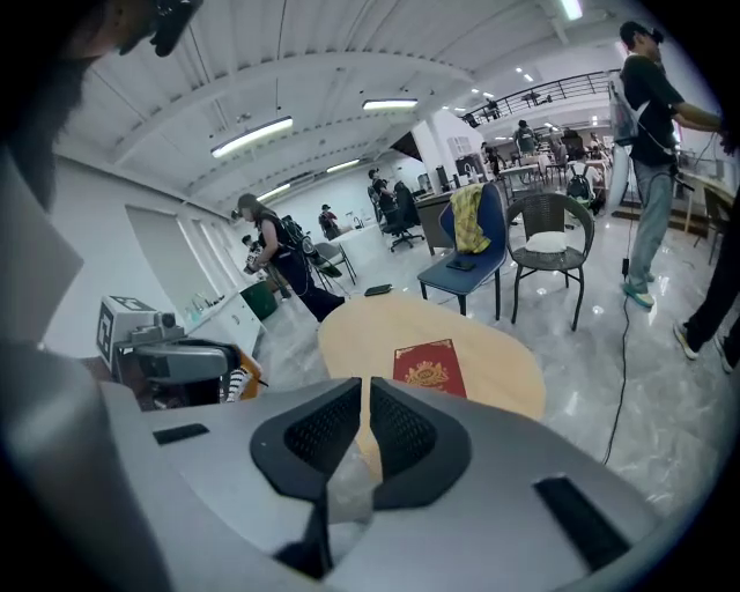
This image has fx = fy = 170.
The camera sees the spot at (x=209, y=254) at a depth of 2.72 metres.
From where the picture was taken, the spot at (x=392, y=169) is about 4.29 metres away.
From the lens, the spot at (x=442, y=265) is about 1.00 metres away.
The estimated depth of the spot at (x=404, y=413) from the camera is 0.07 metres.
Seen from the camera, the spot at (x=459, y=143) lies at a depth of 3.05 metres.
